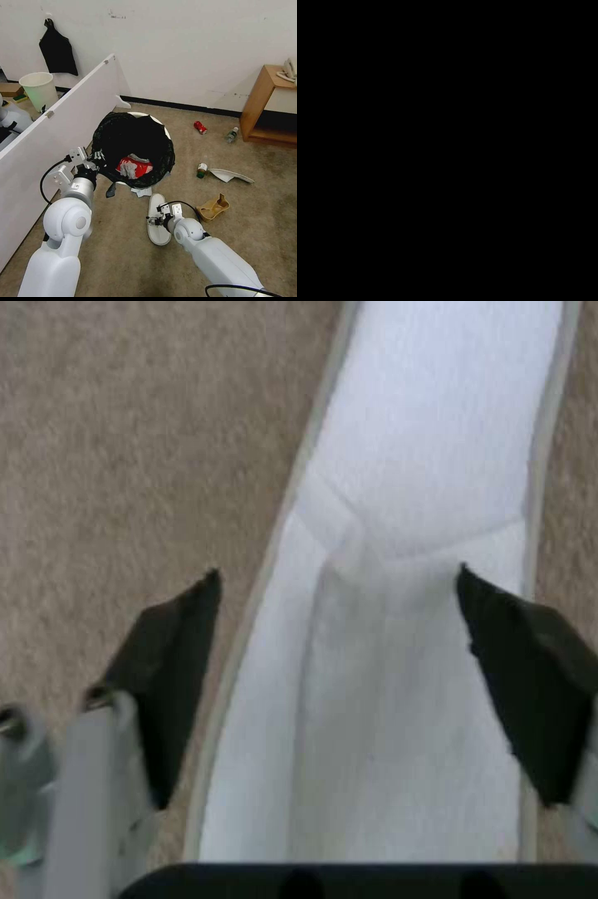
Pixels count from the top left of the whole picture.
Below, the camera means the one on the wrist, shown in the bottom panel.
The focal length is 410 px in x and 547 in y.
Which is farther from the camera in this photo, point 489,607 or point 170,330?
point 170,330

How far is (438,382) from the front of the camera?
16.8 centimetres

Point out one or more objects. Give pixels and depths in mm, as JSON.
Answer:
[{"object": "white slipper", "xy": [422, 551], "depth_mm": 151}]

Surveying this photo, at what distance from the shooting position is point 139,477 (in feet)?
0.641

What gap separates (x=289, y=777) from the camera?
14.9cm

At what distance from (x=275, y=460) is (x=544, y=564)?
113mm

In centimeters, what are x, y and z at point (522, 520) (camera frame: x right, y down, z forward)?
(8.5, -2.3, 15.2)

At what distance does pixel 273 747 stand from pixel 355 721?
0.032 metres

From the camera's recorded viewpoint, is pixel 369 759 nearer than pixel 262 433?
Yes

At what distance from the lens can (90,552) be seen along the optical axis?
7.60 inches

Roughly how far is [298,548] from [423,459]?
56 mm

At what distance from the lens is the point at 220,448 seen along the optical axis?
188 mm

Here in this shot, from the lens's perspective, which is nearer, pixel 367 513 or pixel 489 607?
pixel 489 607

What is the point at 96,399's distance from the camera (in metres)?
0.211

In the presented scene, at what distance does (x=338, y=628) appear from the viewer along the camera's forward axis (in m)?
0.157

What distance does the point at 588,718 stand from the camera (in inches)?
3.00

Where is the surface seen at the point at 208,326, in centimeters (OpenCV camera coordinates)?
(-4.6, -10.3, 20.4)
